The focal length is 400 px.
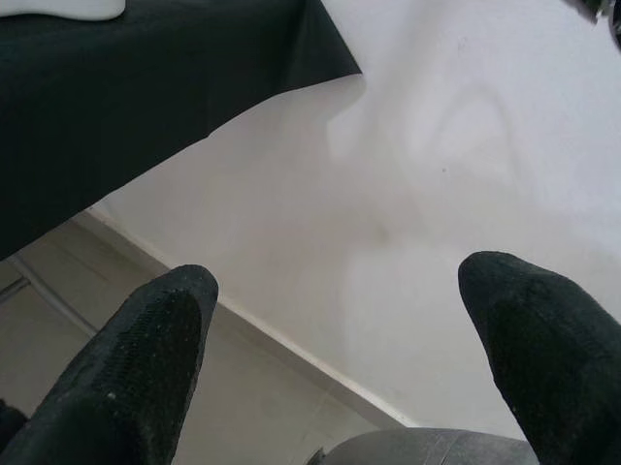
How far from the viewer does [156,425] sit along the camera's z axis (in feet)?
0.215

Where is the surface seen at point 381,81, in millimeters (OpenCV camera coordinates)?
(77, -171, 453)

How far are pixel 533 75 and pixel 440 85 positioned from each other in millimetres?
89

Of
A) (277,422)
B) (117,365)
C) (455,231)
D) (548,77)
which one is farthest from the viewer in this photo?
(277,422)

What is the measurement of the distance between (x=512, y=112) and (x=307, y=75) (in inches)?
9.06

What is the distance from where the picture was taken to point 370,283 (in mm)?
630

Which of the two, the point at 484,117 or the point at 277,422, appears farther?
the point at 277,422

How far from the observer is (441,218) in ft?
1.662

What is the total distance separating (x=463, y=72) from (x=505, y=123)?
6.9 centimetres

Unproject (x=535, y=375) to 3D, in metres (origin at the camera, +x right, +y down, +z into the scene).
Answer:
(0.040, 0.026, 0.072)

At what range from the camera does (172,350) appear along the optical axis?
7.3cm

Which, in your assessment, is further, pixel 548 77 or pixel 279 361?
pixel 279 361

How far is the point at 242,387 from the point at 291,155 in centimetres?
51.6

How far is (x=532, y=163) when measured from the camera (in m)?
0.422

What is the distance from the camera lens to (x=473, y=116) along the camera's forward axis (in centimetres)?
42.6

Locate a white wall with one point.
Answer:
[467, 175]

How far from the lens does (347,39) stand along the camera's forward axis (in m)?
0.444

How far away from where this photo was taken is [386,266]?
59.1cm
